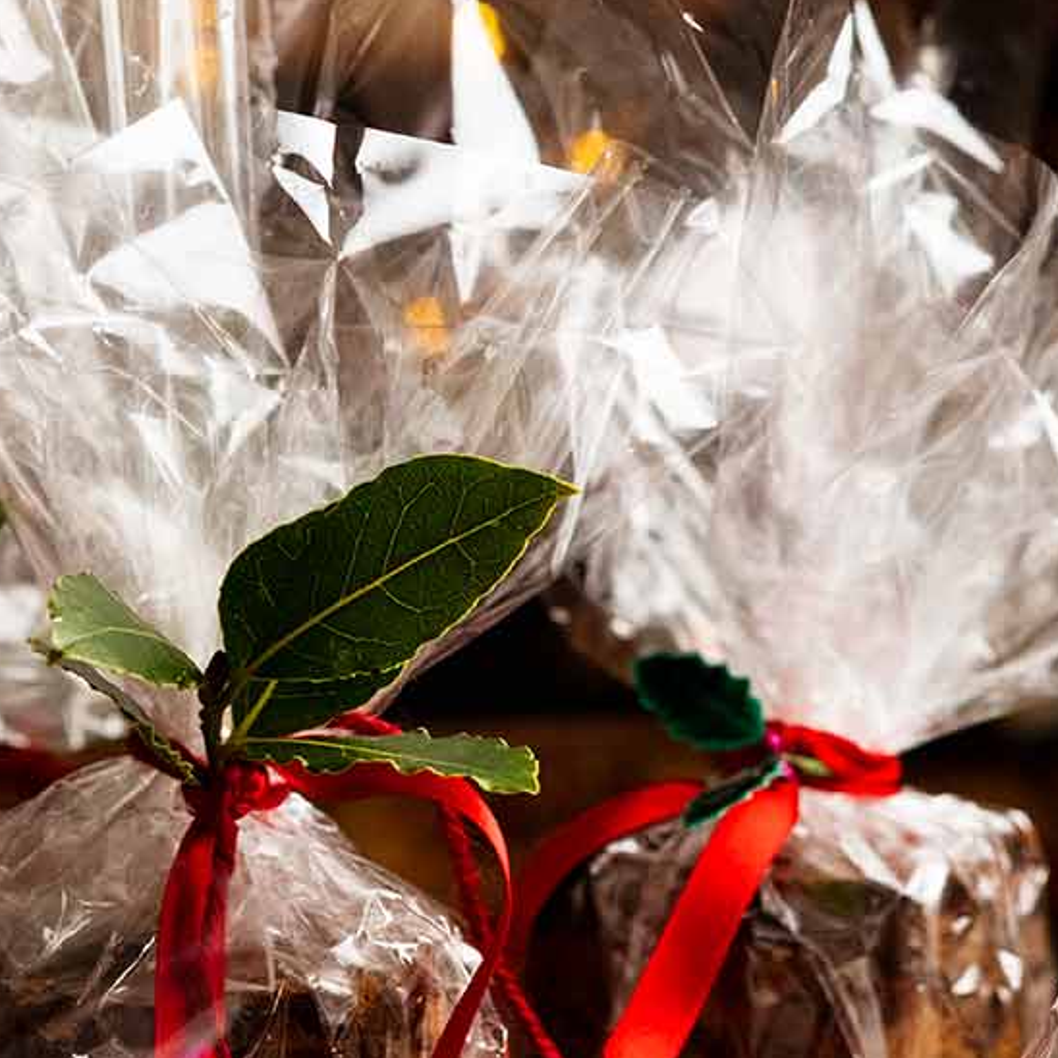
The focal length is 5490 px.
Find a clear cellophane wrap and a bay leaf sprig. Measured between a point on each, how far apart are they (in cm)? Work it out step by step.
Clear cellophane wrap: pixel (201, 379), depth ≈ 75.1 cm
Bay leaf sprig: pixel (325, 624), depth ≈ 73.3 cm
Offset in the image plane ≈ 3.8 cm
Depth offset = 75.1 - 73.3 = 1.8 cm
Total distance = sqrt(offset in the image plane^2 + depth offset^2) = sqrt(3.8^2 + 1.8^2) = 4.2 cm
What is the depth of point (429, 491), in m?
0.726
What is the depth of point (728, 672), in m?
0.807
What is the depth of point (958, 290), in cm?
81.4
